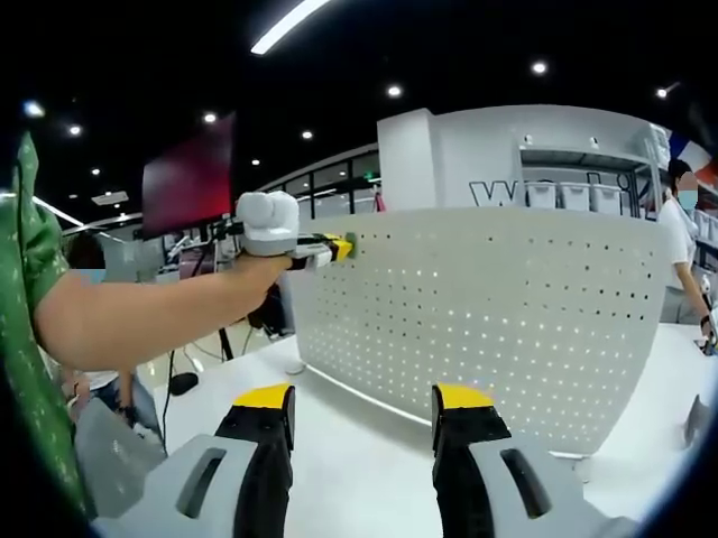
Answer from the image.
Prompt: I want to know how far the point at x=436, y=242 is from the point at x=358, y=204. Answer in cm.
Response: Approx. 393.3 cm

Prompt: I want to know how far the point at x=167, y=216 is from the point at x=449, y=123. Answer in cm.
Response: Approx. 298.4 cm

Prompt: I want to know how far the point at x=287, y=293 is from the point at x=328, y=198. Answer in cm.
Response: Approx. 257.3 cm

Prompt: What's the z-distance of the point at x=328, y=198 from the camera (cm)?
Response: Approx. 444.3 cm

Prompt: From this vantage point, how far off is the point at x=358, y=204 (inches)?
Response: Approx. 158.9 in

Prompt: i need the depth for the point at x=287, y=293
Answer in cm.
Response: Approx. 252.8 cm

